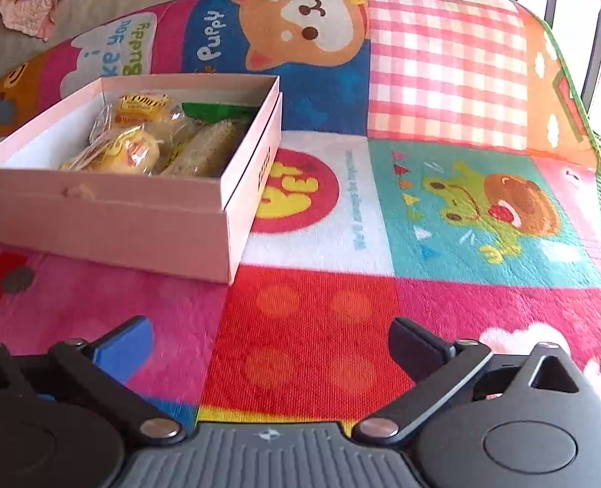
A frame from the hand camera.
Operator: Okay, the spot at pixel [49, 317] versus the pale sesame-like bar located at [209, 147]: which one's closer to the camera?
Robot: the spot at pixel [49, 317]
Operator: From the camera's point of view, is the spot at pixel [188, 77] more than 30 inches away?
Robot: no
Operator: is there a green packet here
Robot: yes
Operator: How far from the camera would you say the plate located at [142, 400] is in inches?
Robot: not in view
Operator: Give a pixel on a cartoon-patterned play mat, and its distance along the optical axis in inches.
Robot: [438, 60], 13.7 inches
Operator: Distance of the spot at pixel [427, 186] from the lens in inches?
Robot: about 12.5 inches
